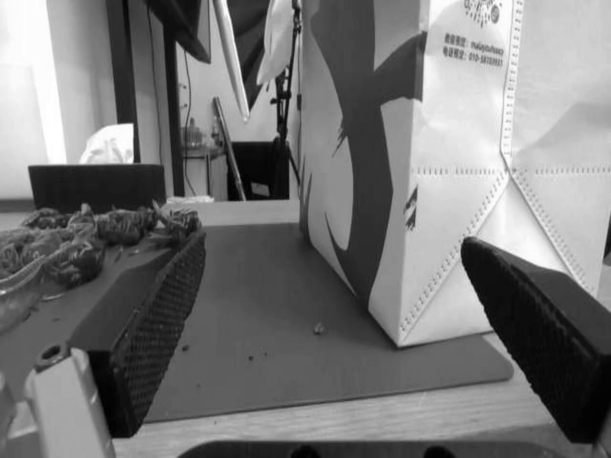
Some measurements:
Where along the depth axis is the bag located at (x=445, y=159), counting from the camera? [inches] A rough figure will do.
8
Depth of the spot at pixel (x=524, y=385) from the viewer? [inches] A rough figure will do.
7
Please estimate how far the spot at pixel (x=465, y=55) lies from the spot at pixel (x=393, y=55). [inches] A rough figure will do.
2
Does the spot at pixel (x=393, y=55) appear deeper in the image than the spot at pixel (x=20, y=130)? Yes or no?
no
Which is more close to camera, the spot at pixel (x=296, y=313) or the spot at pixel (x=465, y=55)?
spot at pixel (x=465, y=55)
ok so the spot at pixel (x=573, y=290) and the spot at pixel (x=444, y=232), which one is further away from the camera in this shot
spot at pixel (x=444, y=232)
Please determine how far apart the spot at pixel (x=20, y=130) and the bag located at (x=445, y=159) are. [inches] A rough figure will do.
33
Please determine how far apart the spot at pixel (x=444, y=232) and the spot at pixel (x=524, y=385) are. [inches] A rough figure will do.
3
